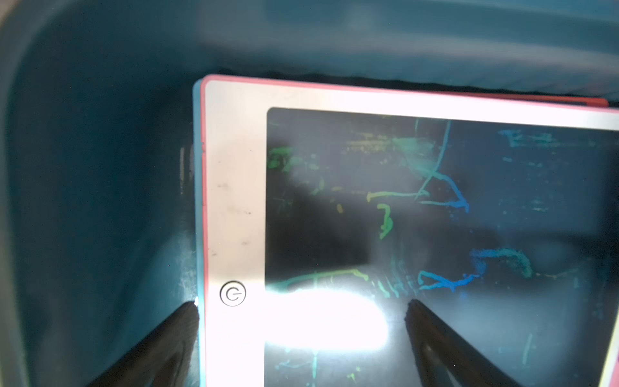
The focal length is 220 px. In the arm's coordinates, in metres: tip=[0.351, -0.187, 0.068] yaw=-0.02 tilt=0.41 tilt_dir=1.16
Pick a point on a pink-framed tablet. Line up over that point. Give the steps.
Pink-framed tablet: pixel (372, 199)
Spot straight below the gripper: (298, 293)
Gap right in the image ≈ 0.038 m
Gap up in the image ≈ 0.044 m
Image right, in the arm's axes = (cos(yaw), sin(yaw)) = (cos(-0.02), sin(-0.02)) = (1.000, -0.020)
Image up, in the arm's axes = (-sin(yaw), cos(yaw)) = (0.020, 1.000)
Move = gap right · image right + gap up · image up = 0.038 · (1.000, -0.020) + 0.044 · (0.020, 1.000) = (0.039, 0.043) m
New position = tip + move = (0.351, -0.187) + (0.039, 0.043) = (0.390, -0.144) m
Distance to move = √(0.039² + 0.043²) = 0.058 m
Lined up before moving (within 0.02 m)? 0.058 ≥ 0.02, so no
